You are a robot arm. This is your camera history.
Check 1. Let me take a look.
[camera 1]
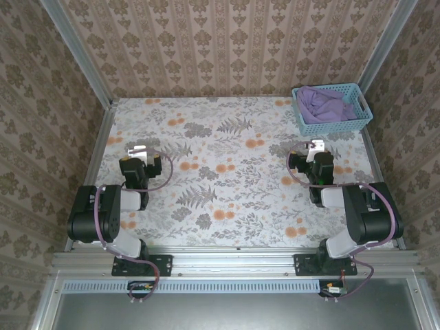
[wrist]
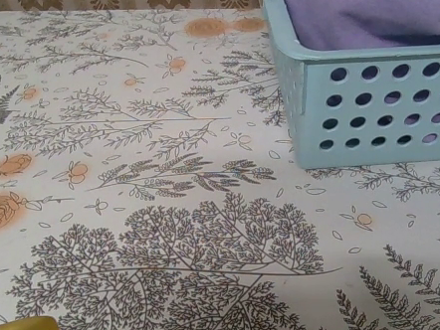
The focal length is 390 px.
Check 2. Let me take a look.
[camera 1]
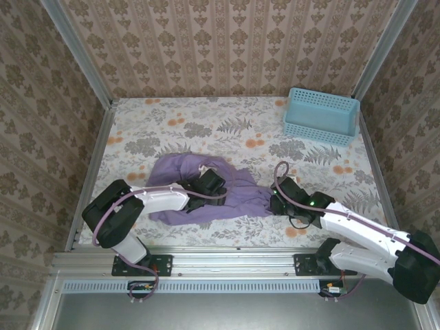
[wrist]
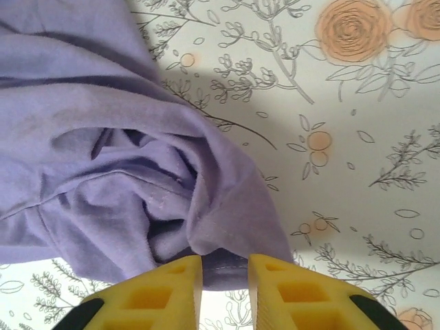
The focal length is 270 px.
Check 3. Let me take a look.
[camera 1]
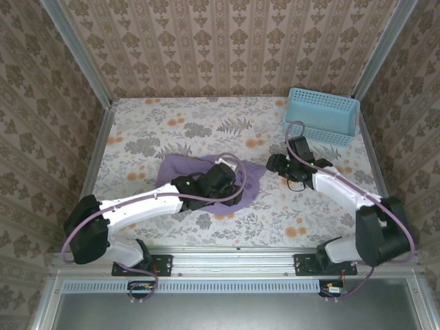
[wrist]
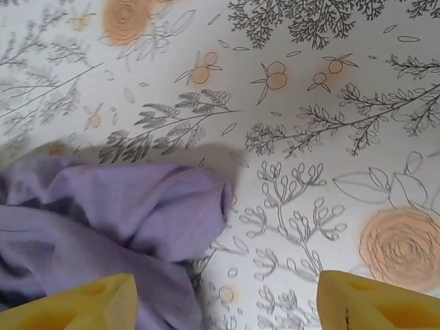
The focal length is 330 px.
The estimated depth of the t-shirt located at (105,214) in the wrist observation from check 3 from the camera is 7.8 inches.
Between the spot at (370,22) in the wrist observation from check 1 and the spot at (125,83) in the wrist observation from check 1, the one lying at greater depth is the spot at (125,83) in the wrist observation from check 1.
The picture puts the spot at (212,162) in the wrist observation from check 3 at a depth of 7.5 inches.
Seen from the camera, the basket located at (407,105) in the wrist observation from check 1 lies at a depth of 7.6 inches.
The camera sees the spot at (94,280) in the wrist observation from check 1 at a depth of 7.7 inches.
